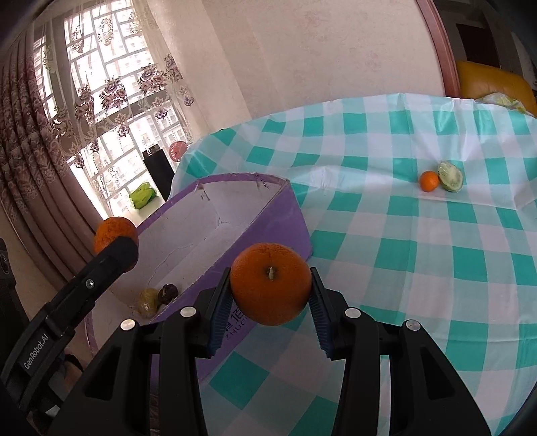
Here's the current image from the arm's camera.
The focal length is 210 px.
Work out how far the teal checked cloth is from the camera's viewpoint.
19.9 cm.
How wide is the fruit at (x=269, y=277) from the gripper's point of view?
4.0 cm.
Please report the distance between the lens and the purple-rimmed box.
42.7 cm.
